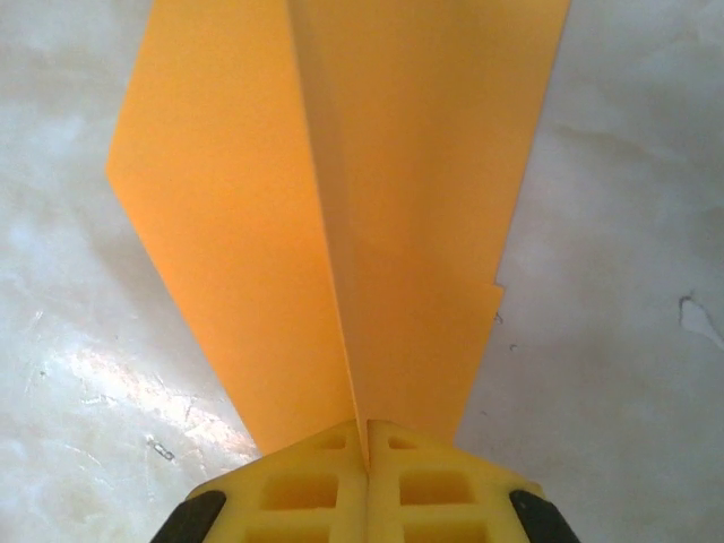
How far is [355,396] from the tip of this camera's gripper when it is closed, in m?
0.014

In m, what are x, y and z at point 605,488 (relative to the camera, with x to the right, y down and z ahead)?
(0.059, 0.051, 0.106)

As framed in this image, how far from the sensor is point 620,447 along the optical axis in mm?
106

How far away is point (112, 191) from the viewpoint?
0.354ft

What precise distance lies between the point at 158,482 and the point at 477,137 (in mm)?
114

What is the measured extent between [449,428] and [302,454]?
44 mm

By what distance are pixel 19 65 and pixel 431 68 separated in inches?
3.96

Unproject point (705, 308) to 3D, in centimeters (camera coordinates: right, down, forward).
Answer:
(8.2, 0.8, 10.5)

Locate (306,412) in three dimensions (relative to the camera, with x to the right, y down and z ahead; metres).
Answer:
(-0.014, 0.033, 0.107)

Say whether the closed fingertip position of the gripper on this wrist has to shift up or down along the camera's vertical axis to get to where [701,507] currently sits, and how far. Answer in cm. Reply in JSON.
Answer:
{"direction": "down", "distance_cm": 2.0}

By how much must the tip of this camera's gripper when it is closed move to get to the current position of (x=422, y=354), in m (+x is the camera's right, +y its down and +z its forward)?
(0.014, -0.017, 0.013)

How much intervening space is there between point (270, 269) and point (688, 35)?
0.114 meters

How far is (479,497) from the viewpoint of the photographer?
6.2 centimetres

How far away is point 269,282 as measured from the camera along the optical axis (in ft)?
0.352

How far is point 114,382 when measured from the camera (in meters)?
0.108

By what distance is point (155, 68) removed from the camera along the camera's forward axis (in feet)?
0.351

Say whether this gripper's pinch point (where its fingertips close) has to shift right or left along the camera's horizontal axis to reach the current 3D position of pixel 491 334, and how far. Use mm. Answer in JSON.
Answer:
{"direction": "right", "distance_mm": 30}

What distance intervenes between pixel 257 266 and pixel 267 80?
1.76 inches

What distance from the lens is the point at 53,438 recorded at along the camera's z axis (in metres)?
0.108

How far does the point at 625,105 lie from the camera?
0.105 m

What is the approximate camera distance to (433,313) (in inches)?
4.18

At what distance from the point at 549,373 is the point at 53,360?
12.0 cm
